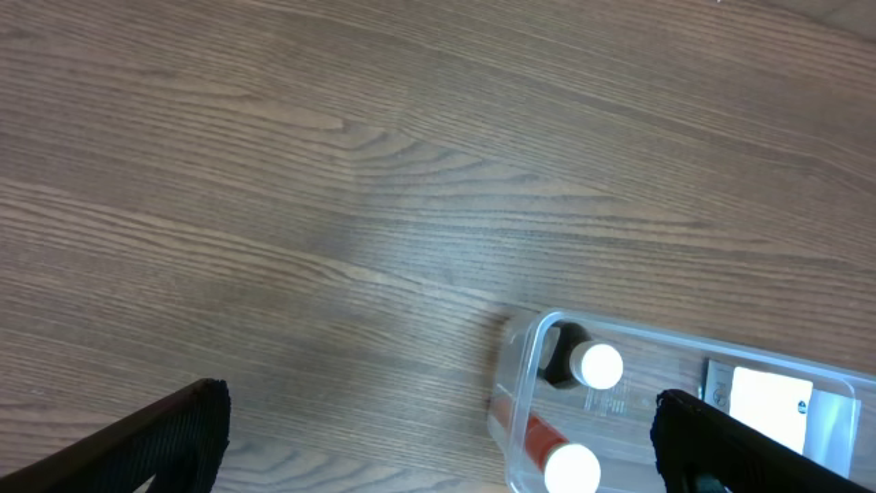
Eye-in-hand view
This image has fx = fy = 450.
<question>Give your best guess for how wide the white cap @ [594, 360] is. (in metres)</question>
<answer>0.035 metres</answer>
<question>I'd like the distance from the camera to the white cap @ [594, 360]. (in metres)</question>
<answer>0.295 metres</answer>
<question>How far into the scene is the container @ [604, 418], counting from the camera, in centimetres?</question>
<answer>41.2 centimetres</answer>
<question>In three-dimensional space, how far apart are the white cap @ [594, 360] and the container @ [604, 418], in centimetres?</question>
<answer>15.3 centimetres</answer>
